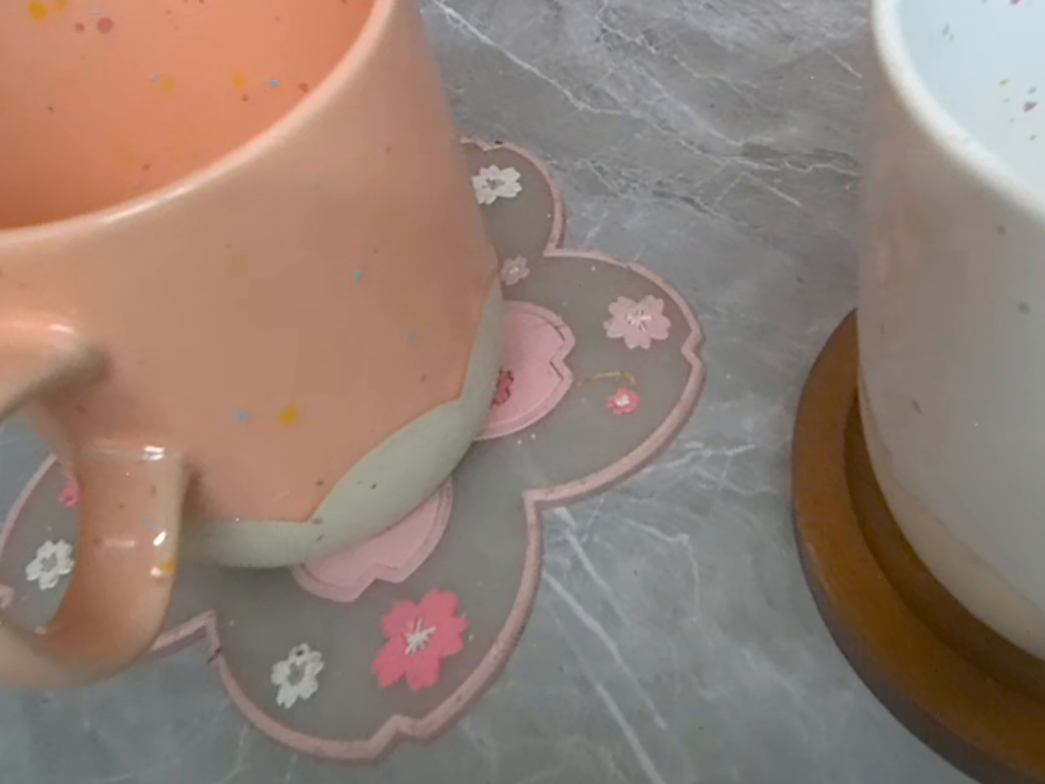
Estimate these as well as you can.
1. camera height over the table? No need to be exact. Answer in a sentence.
The lens's height over the table is 0.17 m.
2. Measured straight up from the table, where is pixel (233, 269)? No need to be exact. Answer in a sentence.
Measured up from the table, pixel (233, 269) is at 0.08 m.
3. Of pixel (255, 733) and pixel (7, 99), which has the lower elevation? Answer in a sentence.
The one that's lower is pixel (255, 733).
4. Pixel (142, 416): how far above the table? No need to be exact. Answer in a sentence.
Pixel (142, 416) is 0.06 m above the table.
